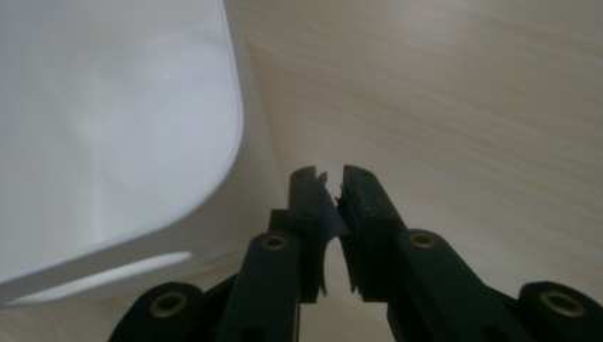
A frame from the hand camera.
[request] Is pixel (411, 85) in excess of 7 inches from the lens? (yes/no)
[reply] Yes.
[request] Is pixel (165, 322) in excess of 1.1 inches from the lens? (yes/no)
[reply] Yes.
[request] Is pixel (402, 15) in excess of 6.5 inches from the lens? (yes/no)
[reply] Yes.
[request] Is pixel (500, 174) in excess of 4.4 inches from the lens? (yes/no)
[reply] Yes.
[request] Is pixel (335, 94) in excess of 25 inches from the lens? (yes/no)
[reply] No.
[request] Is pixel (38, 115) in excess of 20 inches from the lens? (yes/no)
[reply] No.
